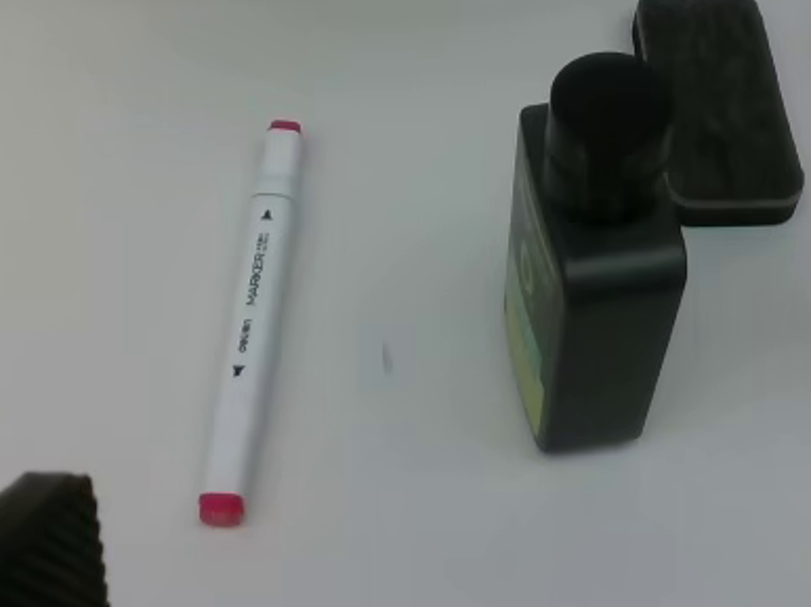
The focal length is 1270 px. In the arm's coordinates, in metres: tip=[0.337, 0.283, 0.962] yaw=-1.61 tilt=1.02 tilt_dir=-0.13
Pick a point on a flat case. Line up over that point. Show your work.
Flat case: at (719, 103)
Spot straight below the gripper: below the image
Gap right in the image ≈ 0.115 m
Gap up in the image ≈ 0.253 m
Image right, in the arm's axes = (cos(yaw), sin(yaw)) = (cos(-1.61), sin(-1.61)) = (-0.039, -0.999)
Image up, in the arm's axes = (-sin(yaw), cos(yaw)) = (0.999, -0.039)
Move = gap right × image right + gap up × image up = 0.115 × (-0.039, -0.999) + 0.253 × (0.999, -0.039) = (0.248, -0.125) m
Target = tip + move = (0.337, 0.283) + (0.248, -0.125) = (0.585, 0.158) m
Length of the move = √(0.248² + (-0.125)²) = 0.278 m
Lined up before moving (within 0.02 m)? 0.278 ≥ 0.02, so no
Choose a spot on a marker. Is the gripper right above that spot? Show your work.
Marker: at (248, 326)
Spot straight below the gripper: below the image
Gap right in the image ≈ -0.048 m
Gap up in the image ≈ 0.156 m
Image right, in the arm's axes = (cos(yaw), sin(yaw)) = (cos(-1.61), sin(-1.61)) = (-0.039, -0.999)
Image up, in the arm's axes = (-sin(yaw), cos(yaw)) = (0.999, -0.039)
Move = gap right × image right + gap up × image up = -0.048 × (-0.039, -0.999) + 0.156 × (0.999, -0.039) = (0.158, 0.042) m
Target = tip + move = (0.337, 0.283) + (0.158, 0.042) = (0.495, 0.325) m
Length of the move = √(0.158² + 0.042²) = 0.163 m
Lined up (within 0.02 m)? 0.163 ≥ 0.02, so no
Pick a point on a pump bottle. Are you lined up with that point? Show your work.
Pump bottle: at (593, 284)
Spot straight below the gripper: below the image
Gap right in the image ≈ 0.043 m
Gap up in the image ≈ 0.120 m
Image right, in the arm's axes = (cos(yaw), sin(yaw)) = (cos(-1.61), sin(-1.61)) = (-0.039, -0.999)
Image up, in the arm's axes = (-sin(yaw), cos(yaw)) = (0.999, -0.039)
Move = gap right × image right + gap up × image up = 0.043 × (-0.039, -0.999) + 0.120 × (0.999, -0.039) = (0.118, -0.048) m
Target = tip + move = (0.337, 0.283) + (0.118, -0.048) = (0.455, 0.235) m
Length of the move = √(0.118² + (-0.048)²) = 0.127 m
Lined up (within 0.02 m)? 0.127 ≥ 0.02, so no
